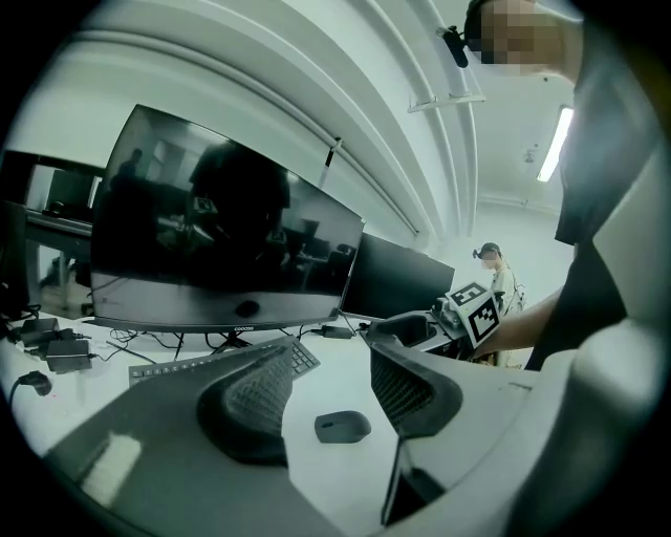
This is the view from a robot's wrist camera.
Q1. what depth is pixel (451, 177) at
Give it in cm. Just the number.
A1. 109.9

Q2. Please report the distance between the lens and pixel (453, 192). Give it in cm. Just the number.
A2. 127.9

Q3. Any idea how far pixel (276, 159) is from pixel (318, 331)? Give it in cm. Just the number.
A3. 82.7

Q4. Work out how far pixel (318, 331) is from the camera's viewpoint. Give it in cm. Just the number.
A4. 62.1

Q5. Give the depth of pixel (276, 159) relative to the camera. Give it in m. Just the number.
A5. 0.664

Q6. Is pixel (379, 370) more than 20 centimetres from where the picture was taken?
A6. No

